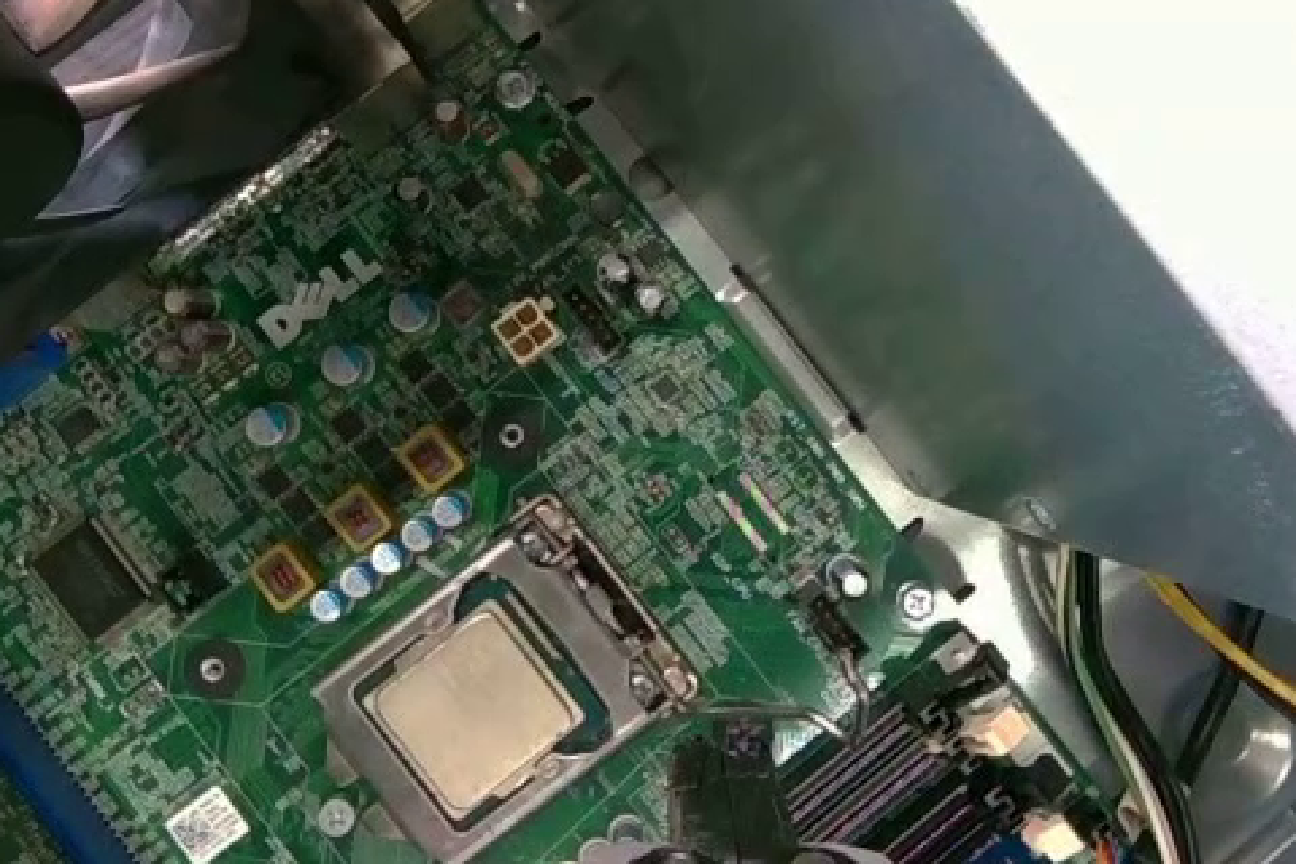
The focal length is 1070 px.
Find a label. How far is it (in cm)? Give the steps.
Position in the image: (206, 824)
Edge pixels: (181, 846), (233, 808)
Apparent size = √((233 - 181)² + (846 - 808)²) = 64 px
True size ≈ 1.3 cm
Distance = focal length · true size / apparent size = 1070 · 1.3 / 64 = 21.7 cm
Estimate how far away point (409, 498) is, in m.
0.214
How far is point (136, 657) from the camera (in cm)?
21.1
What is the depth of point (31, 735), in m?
0.206
